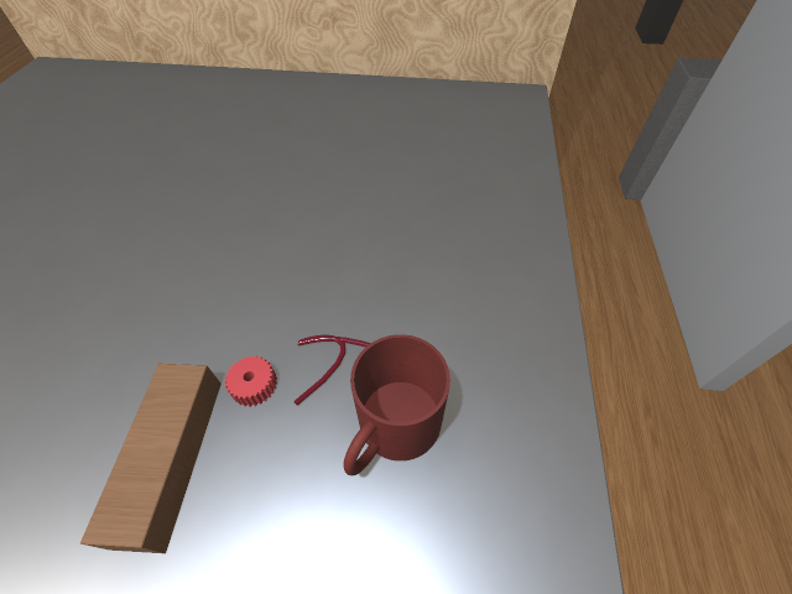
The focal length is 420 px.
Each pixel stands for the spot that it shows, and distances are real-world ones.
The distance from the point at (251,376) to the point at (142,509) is 14 centimetres.
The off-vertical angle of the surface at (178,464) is 1 degree.
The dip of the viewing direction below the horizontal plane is 53 degrees.
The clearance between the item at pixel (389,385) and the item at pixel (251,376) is 9 centimetres.
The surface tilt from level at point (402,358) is 90 degrees.
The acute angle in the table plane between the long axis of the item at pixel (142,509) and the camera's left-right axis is 87 degrees.
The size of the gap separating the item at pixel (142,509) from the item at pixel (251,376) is 1 centimetre.
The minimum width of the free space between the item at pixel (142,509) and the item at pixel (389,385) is 15 centimetres.
